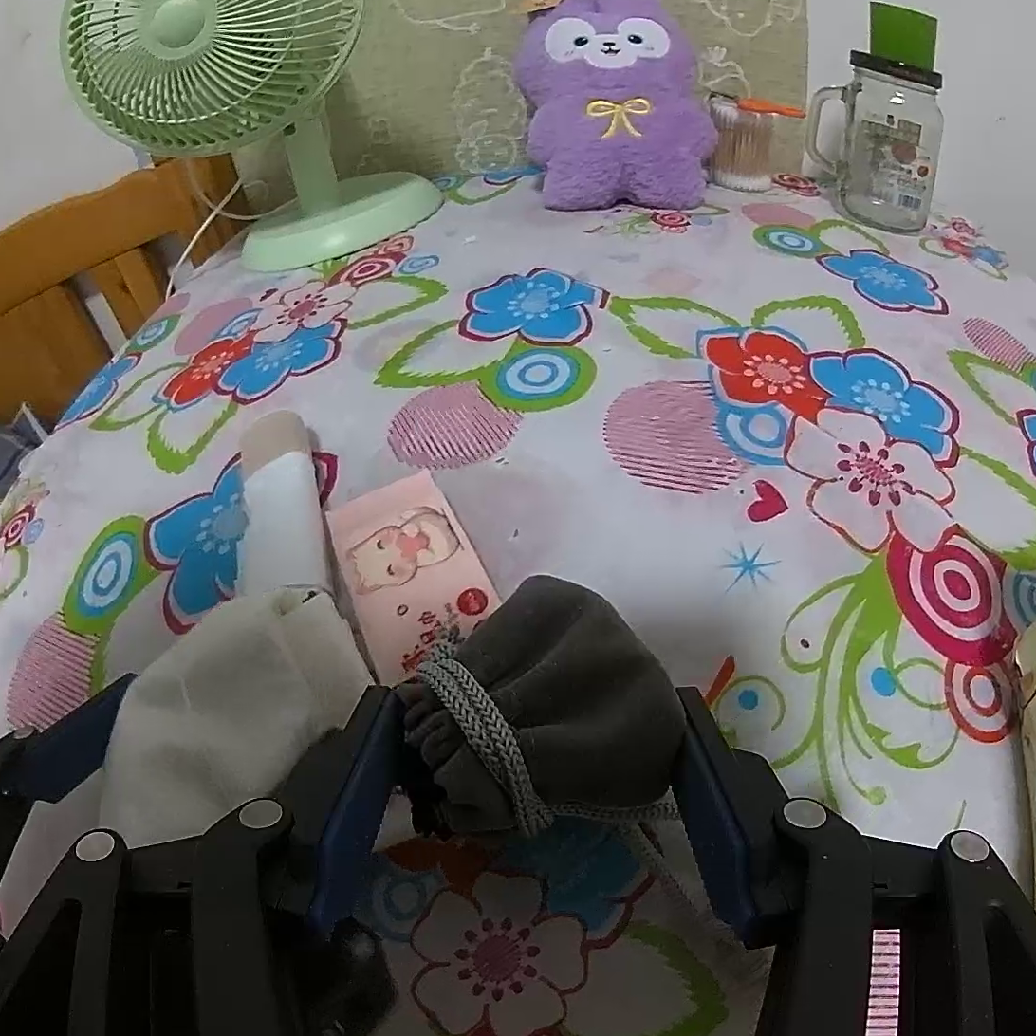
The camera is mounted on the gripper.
Placing cropped thumbnails of the pink tissue pack located at (414,567) and the purple plush toy located at (613,102) side by side in their original left-to-right order, which would be at the left end, the pink tissue pack located at (414,567) or the purple plush toy located at (613,102)? Answer: The pink tissue pack
Pick the item nearer the photo's right edge: the pink tissue pack located at (414,567) or the purple plush toy located at (613,102)? Answer: The purple plush toy
